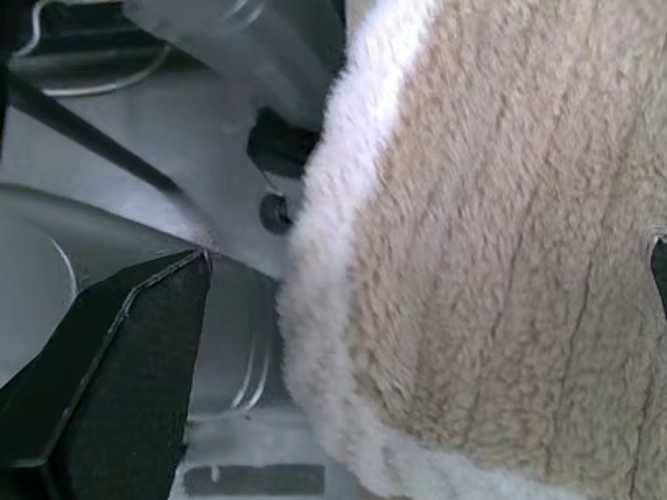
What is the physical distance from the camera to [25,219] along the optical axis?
9.90 inches

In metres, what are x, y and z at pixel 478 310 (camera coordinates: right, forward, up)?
(0.025, 0.109, -0.010)

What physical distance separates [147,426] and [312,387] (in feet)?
0.117

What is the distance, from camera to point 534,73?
11.7 cm

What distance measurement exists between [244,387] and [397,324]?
10.28 inches

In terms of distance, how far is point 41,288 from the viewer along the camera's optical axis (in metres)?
0.256

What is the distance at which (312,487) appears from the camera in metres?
0.819

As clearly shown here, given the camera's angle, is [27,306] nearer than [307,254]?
No

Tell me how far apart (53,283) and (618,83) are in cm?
22.3

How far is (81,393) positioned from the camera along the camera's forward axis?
0.064 metres

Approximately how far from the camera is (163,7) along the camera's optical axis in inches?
14.23

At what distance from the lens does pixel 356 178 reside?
4.56 inches

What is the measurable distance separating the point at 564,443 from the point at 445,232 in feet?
0.130

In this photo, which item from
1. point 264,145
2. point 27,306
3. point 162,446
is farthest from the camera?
point 264,145

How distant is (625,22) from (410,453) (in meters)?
0.087

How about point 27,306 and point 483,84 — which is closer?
point 483,84

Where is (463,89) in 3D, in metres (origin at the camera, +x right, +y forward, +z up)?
(0.024, 0.118, 0.030)

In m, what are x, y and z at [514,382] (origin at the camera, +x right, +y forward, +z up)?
(0.030, 0.107, -0.022)

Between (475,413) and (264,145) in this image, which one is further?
(264,145)

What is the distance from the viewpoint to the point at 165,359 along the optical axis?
0.085 metres

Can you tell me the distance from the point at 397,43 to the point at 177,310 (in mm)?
65

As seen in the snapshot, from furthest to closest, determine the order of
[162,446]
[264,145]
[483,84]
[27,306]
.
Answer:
[264,145] > [27,306] > [483,84] > [162,446]

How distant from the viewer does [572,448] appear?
0.104 m
